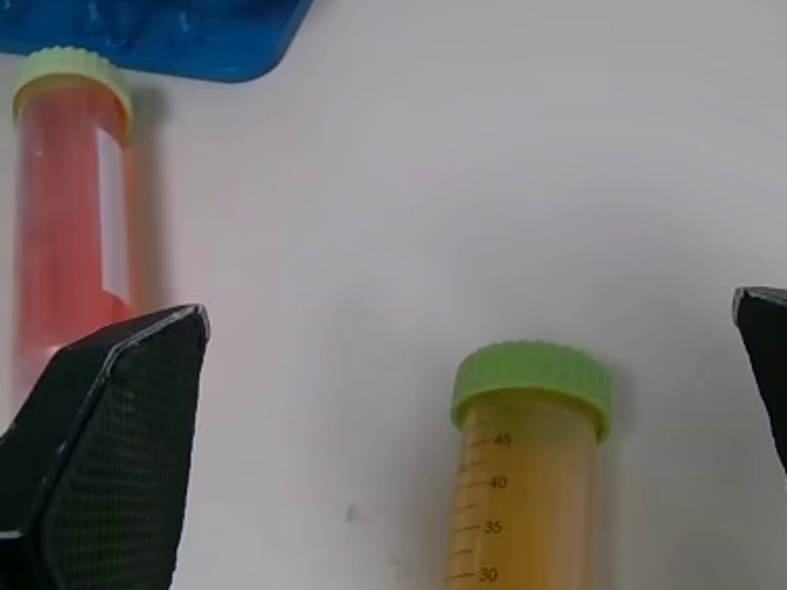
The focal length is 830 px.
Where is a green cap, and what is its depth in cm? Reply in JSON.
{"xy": [557, 368], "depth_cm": 17.6}
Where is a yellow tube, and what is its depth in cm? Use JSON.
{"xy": [532, 399], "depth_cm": 17.3}
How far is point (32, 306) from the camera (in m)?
0.194
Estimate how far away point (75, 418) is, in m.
0.068
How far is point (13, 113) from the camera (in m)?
0.237
